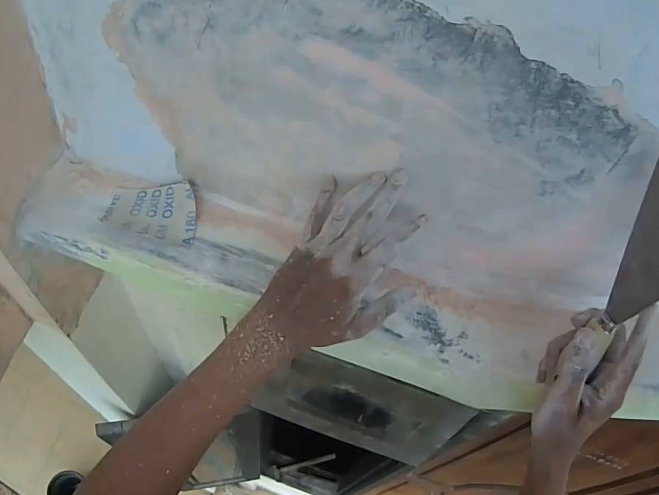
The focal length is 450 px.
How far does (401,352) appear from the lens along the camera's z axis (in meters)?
0.387

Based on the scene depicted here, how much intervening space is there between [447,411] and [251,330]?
18.04 inches

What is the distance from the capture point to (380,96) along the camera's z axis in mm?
303

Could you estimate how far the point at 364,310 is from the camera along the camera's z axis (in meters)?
0.356

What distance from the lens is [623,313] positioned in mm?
256

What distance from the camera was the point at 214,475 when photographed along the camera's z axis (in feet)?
7.672

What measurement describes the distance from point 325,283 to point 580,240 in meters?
0.212

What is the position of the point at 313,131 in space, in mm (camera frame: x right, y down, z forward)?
(-12, -92, 348)

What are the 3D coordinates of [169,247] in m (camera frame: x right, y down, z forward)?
(-0.152, -0.004, 0.413)

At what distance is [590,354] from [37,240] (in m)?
0.529

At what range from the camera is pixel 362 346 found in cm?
38.7

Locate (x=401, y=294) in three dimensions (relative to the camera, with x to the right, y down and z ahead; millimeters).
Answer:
(57, 37, 355)

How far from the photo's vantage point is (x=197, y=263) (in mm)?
407

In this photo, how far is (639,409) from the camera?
30.2cm

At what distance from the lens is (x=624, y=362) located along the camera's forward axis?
0.247m
